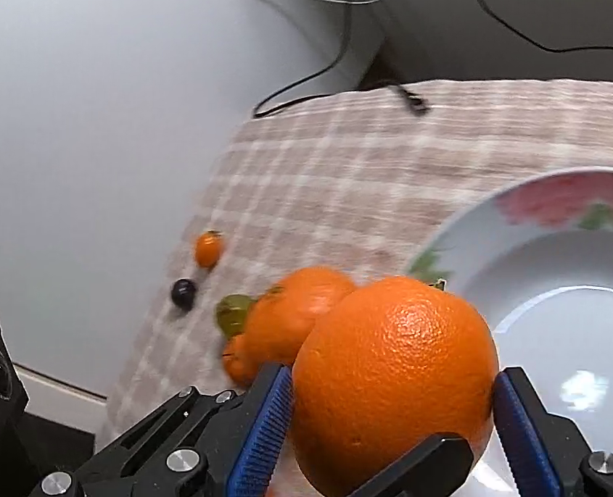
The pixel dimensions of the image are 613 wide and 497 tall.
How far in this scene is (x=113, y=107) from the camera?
0.407 m

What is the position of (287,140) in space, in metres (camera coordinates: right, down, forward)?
(-0.019, -0.096, 0.395)

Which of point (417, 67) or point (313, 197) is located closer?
point (313, 197)

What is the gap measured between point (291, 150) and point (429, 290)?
27.5 cm

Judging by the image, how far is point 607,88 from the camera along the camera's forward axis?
206 millimetres

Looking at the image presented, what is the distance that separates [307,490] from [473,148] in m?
0.219

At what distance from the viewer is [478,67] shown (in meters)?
0.582

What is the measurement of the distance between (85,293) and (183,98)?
0.736ft

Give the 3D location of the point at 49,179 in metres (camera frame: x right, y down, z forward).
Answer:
(-0.250, -0.066, 0.377)

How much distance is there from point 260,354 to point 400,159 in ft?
0.517

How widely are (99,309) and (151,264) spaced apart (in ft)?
0.246

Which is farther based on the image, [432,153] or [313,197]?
[313,197]

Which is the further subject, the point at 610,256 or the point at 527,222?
the point at 527,222

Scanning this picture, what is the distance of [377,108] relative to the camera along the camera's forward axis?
0.330 meters

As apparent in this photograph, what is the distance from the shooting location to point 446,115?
28.1cm

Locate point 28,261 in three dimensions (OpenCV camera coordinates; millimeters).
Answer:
(-272, 10, 373)

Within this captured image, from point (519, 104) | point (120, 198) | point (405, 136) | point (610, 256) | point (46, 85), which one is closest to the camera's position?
point (610, 256)

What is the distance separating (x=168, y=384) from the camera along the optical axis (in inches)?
13.62

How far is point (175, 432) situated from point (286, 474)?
10.2 cm

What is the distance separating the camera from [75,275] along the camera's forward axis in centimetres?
40.6

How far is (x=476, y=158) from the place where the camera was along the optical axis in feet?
0.806

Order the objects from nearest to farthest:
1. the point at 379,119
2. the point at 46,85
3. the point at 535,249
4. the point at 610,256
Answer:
1. the point at 610,256
2. the point at 535,249
3. the point at 379,119
4. the point at 46,85

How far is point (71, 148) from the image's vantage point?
1.267ft
